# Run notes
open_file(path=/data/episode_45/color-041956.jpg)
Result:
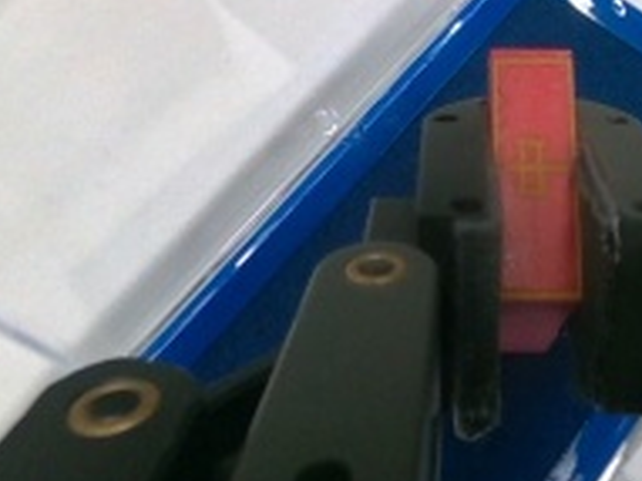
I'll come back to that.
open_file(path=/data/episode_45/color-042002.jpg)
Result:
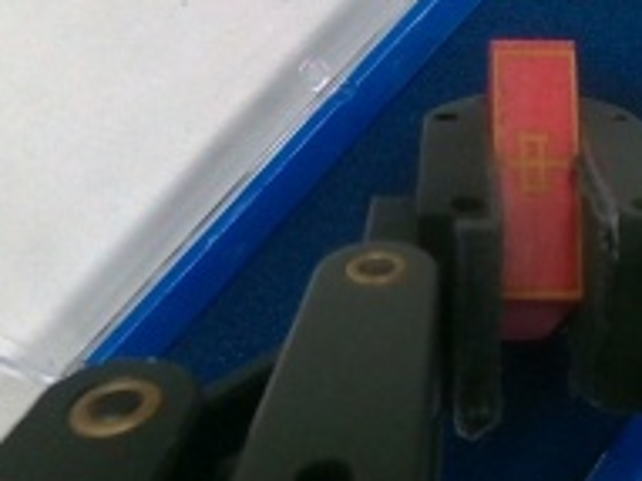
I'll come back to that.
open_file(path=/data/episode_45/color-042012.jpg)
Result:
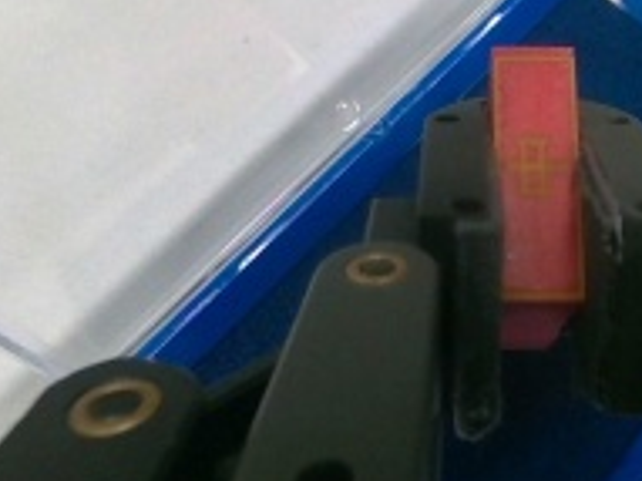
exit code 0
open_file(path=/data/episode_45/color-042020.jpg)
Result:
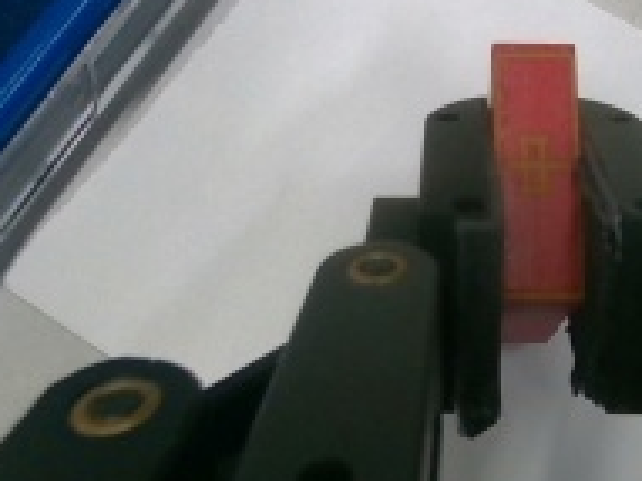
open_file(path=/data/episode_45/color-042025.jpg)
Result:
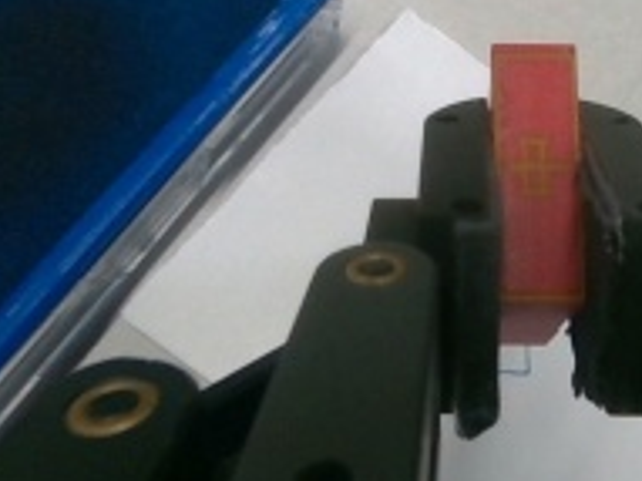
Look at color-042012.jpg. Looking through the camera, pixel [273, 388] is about six centimetres away.
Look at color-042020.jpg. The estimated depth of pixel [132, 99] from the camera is fourteen centimetres.
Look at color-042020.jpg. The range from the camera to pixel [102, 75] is thirteen centimetres.
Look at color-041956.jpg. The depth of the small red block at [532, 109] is ten centimetres.
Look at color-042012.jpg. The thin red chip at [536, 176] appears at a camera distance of ten centimetres.
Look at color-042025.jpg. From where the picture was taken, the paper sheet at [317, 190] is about eighteen centimetres away.
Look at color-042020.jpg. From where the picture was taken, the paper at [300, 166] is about thirteen centimetres away.
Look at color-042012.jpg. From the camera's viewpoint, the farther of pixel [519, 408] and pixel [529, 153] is pixel [519, 408].
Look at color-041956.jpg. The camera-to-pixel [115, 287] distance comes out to seventeen centimetres.
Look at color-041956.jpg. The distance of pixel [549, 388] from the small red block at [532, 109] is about six centimetres.
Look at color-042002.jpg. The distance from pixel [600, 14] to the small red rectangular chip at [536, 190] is five centimetres.
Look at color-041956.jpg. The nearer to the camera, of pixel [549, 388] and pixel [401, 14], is pixel [549, 388].
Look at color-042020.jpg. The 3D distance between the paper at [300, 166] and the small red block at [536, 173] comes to five centimetres.
